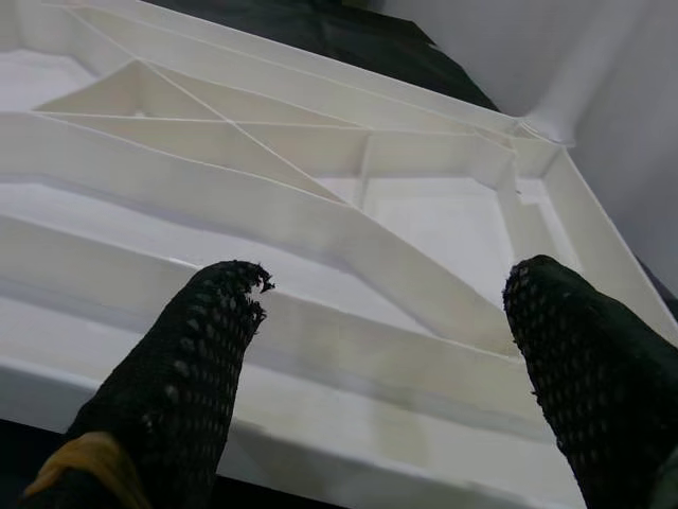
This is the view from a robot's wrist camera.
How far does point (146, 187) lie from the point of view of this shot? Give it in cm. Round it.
Approximately 18 centimetres.
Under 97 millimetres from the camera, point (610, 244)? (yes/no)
no
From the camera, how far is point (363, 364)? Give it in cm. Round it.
15 centimetres or so.
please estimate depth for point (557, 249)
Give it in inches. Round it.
I'd estimate 10 inches.
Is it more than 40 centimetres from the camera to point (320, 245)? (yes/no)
no
